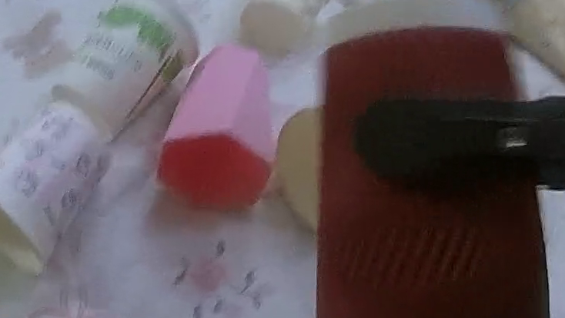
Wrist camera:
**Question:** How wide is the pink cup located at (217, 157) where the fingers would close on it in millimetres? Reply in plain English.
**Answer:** roughly 58 millimetres

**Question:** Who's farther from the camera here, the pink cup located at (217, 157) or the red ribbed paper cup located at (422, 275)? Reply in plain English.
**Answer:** I think the pink cup.

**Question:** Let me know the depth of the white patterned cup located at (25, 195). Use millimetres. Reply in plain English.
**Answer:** Somewhere near 189 millimetres.

